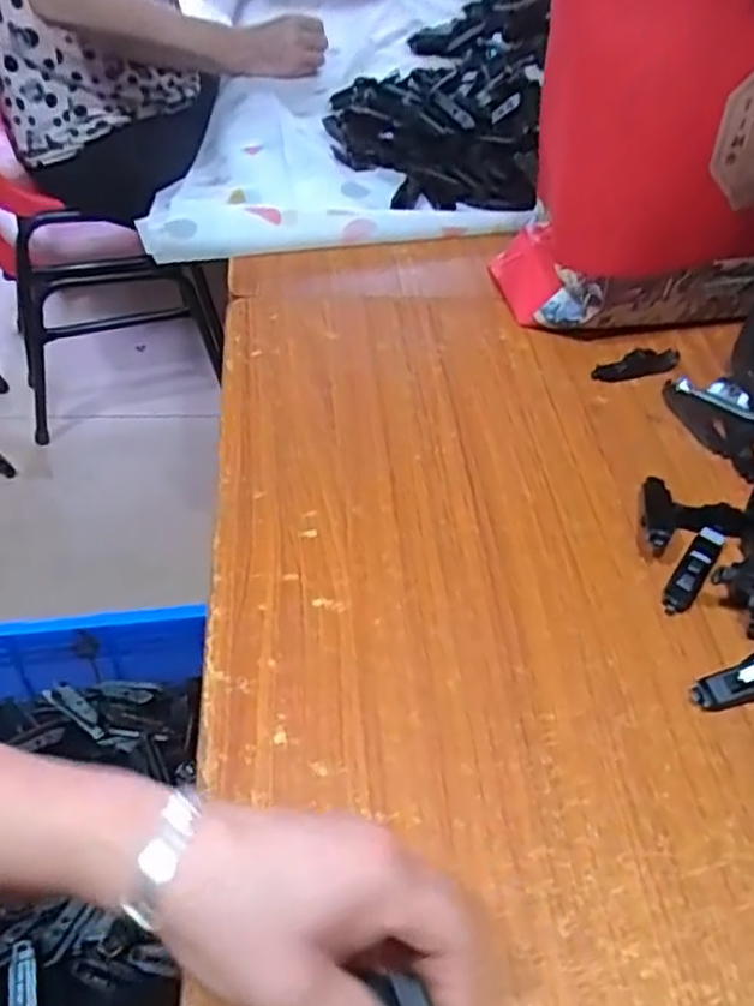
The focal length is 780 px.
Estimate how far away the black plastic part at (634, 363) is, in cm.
66.5
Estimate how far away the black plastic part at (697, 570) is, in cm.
51.7
